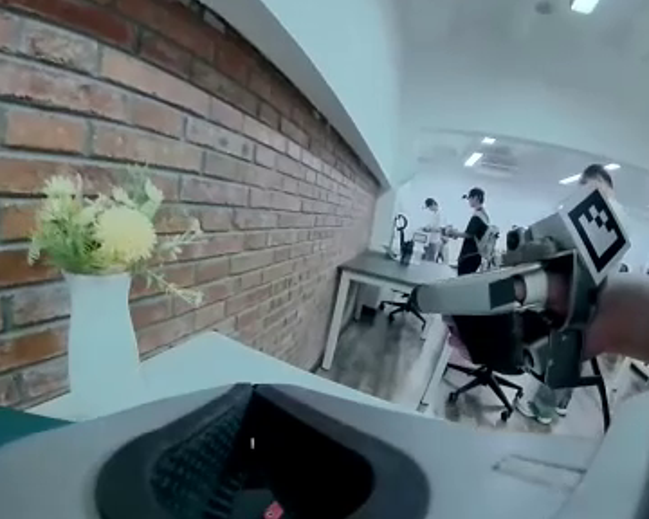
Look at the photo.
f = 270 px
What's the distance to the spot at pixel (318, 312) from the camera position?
Maybe 159.3 centimeters.
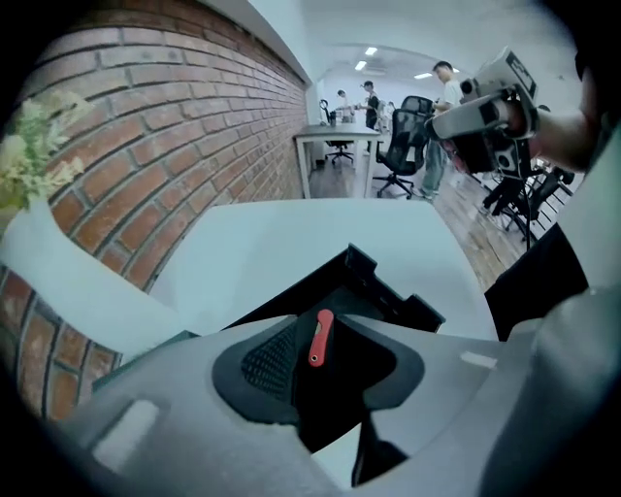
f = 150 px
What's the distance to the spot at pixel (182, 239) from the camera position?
Maybe 30.3 centimeters.
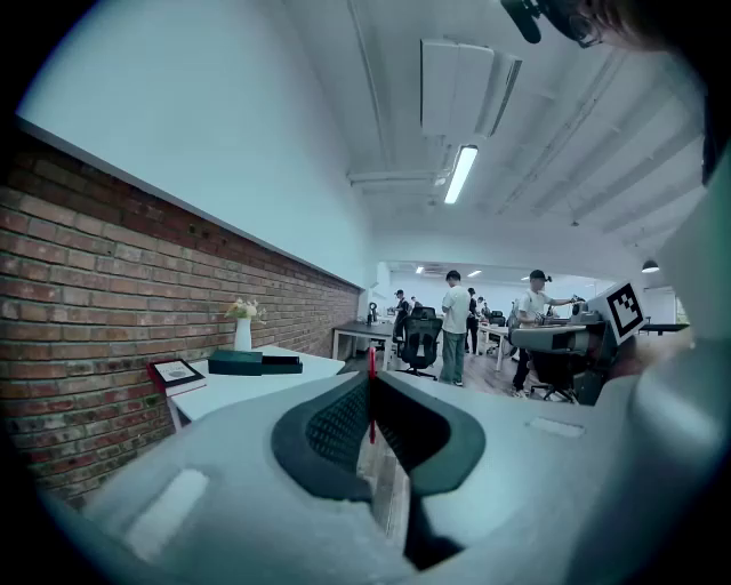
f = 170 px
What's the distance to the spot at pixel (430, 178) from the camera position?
Maybe 195.7 centimeters.
